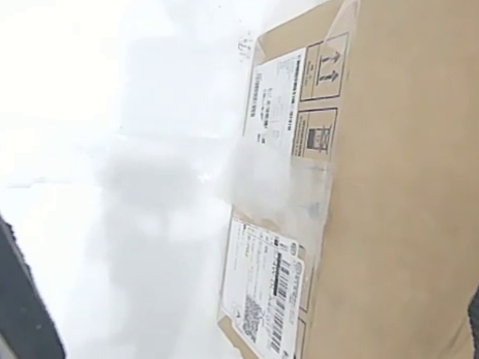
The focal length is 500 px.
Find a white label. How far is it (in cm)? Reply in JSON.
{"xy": [273, 101], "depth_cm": 33.7}
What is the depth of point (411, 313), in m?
0.189
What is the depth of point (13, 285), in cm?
10.5
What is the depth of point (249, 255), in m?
0.351
